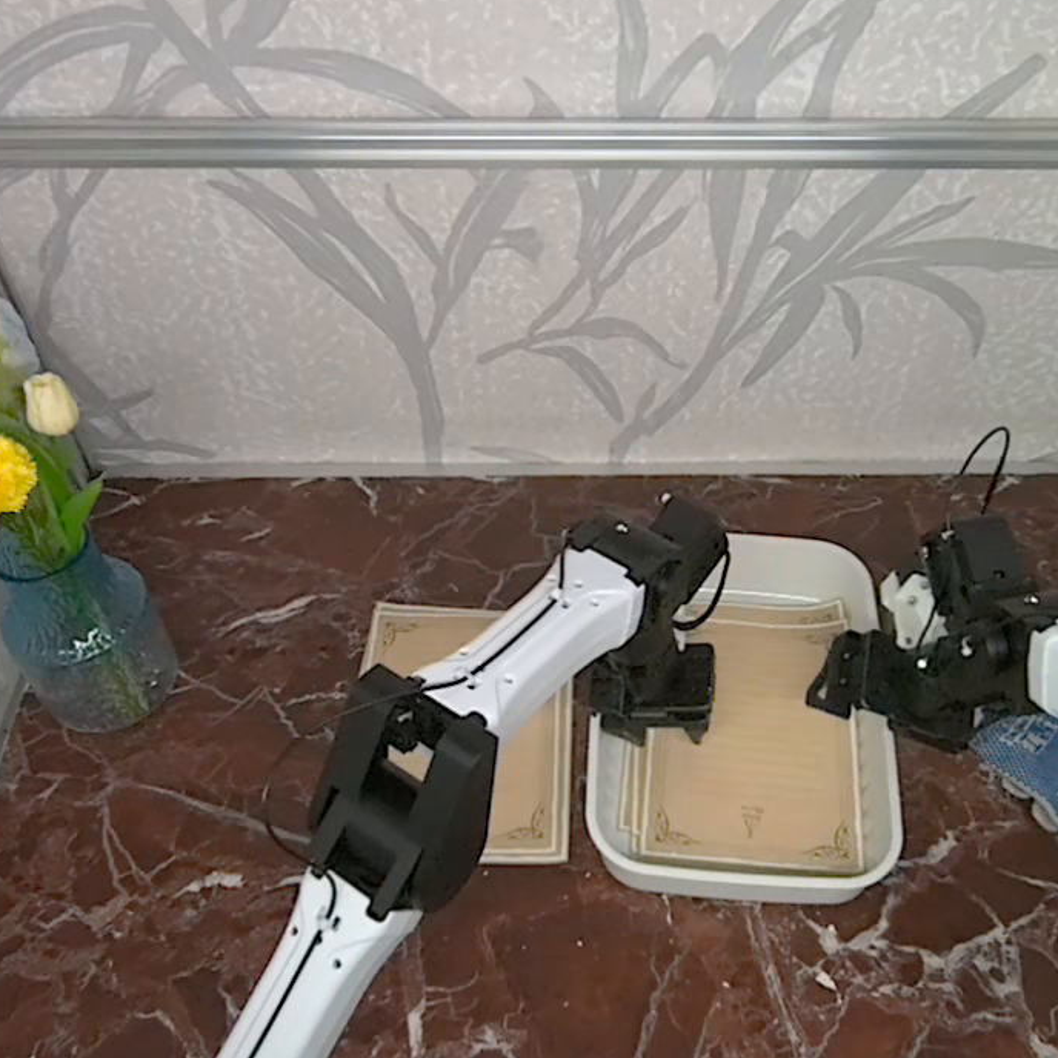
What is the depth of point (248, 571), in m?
1.149
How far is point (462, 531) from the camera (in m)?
1.186
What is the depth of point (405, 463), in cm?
127.1
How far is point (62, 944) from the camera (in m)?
0.905
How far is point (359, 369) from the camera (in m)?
1.173
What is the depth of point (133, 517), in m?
1.203
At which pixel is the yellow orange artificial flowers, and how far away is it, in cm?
(2, 460), 79.0 cm
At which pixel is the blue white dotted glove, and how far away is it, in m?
(1032, 758), 0.990 m
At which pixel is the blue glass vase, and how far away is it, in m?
(88, 645), 0.946 m
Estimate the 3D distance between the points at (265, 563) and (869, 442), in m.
0.664
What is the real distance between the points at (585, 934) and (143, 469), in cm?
72.1
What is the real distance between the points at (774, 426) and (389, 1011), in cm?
71.3
